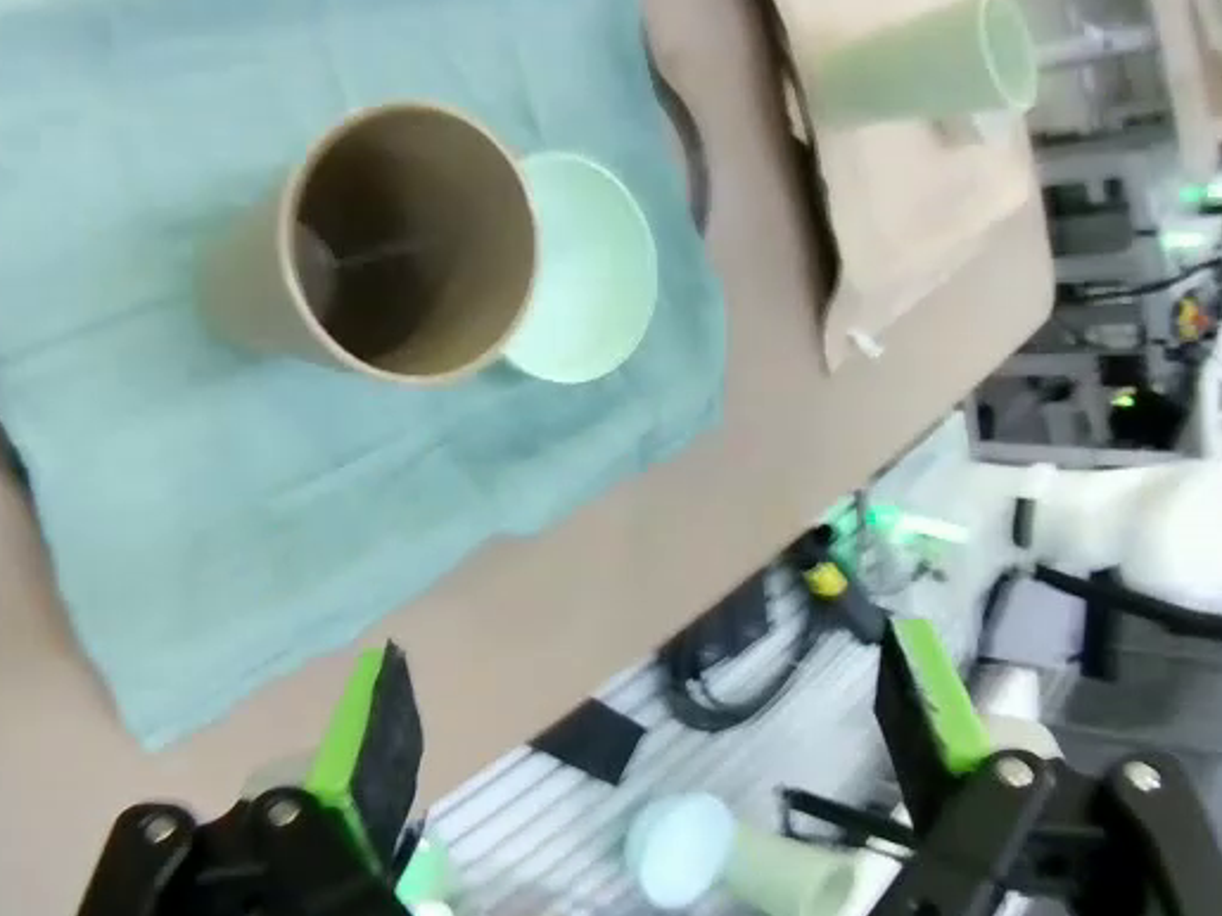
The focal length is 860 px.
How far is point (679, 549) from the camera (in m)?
0.554
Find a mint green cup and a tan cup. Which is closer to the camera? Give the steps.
Mint green cup: pixel (587, 319), depth ~ 43.4 cm
Tan cup: pixel (385, 264), depth ~ 38.6 cm
Compare the depths: 38.6 < 43.4
Answer: tan cup
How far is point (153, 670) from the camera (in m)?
0.324
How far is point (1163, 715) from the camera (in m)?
3.039
